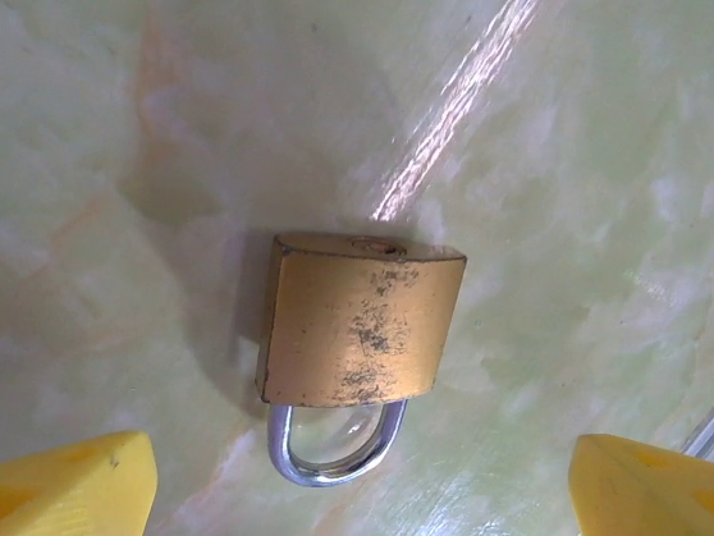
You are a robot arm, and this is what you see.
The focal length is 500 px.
In this picture, how far from the camera is the brass padlock near (362, 328)? No need to be exact. 12 centimeters
Which object has the greater depth, pixel (326, 7) or pixel (591, 323)? pixel (591, 323)
What's the depth to pixel (151, 392)? No need to be exact. 12 centimeters
what depth is pixel (653, 53) at
No need to be exact. 14 centimeters
Determine whether pixel (82, 416) or pixel (538, 177) is closer to the camera. pixel (82, 416)
Please report the distance between the lens and pixel (316, 319). No need to be exact. 11 centimeters
how far away is the brass padlock near (362, 328) from pixel (591, 323)
No need to be exact. 10 centimeters
